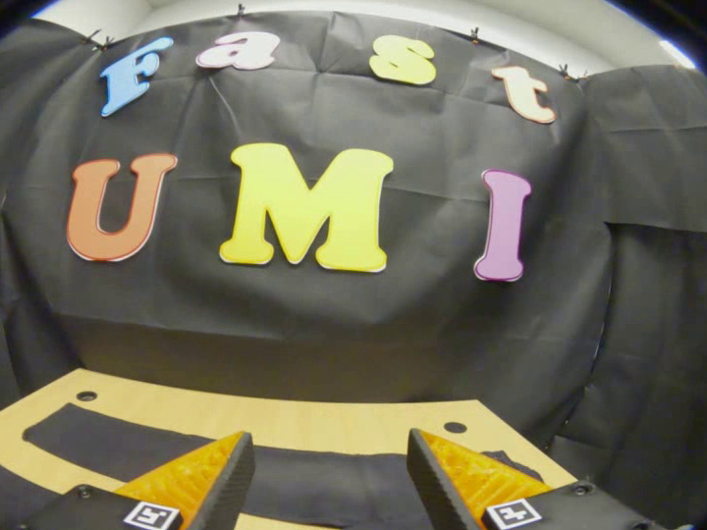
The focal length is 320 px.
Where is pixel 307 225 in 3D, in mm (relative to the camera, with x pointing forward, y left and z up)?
(656, 95, 97)

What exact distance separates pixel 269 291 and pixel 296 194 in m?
0.244

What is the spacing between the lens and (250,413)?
590mm

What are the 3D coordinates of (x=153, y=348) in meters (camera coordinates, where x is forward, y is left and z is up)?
(0.607, 0.473, -0.212)

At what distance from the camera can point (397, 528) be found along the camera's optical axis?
0.857ft

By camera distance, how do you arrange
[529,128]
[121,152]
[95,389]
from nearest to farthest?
[95,389]
[121,152]
[529,128]

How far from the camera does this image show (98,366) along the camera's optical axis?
574mm

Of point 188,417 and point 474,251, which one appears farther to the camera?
point 474,251

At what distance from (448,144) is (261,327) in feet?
2.240

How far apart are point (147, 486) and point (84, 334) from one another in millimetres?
779

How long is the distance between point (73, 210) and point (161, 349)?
477mm

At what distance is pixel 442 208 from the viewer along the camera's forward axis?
2.319 feet

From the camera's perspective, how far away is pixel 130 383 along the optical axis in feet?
1.984

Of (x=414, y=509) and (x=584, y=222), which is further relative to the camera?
(x=584, y=222)

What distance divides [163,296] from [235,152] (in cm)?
40.6

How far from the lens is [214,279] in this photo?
0.624 meters

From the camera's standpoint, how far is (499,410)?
742 millimetres

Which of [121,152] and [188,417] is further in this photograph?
[121,152]

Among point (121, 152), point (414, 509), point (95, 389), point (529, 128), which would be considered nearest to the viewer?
point (414, 509)

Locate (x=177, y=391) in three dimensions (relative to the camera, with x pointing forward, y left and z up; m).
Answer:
(0.628, 0.438, -0.344)

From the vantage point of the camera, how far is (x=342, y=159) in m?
0.678

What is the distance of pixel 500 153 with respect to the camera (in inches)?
29.44

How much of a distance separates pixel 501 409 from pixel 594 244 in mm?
648
